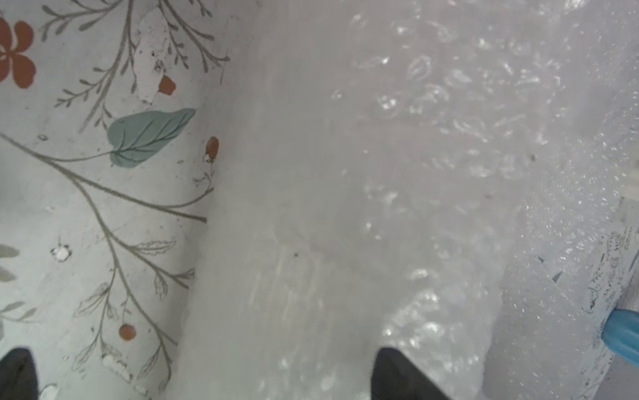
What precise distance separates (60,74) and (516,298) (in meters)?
0.370

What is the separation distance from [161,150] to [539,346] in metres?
0.423

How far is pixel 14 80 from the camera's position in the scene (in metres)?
0.094

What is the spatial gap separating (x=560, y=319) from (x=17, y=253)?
481 mm

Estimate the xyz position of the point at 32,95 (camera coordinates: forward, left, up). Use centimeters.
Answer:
(9.8, 7.8, 2.6)

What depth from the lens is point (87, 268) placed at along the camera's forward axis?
12.8 cm

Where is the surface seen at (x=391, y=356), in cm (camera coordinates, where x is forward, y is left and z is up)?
(10.1, -1.3, -3.0)

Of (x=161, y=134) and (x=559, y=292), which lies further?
(x=559, y=292)

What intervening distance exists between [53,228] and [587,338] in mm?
641

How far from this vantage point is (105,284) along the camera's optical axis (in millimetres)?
135

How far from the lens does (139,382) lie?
160 millimetres

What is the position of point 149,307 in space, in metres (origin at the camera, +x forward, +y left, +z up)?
(0.151, 0.062, -0.037)

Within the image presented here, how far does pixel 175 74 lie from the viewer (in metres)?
0.126

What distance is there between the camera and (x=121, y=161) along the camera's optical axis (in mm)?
124

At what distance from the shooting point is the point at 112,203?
127 millimetres

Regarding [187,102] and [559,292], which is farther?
[559,292]

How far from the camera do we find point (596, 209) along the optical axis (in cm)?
43.1

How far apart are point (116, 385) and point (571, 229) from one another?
0.378m

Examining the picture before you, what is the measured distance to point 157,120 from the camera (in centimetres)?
12.7
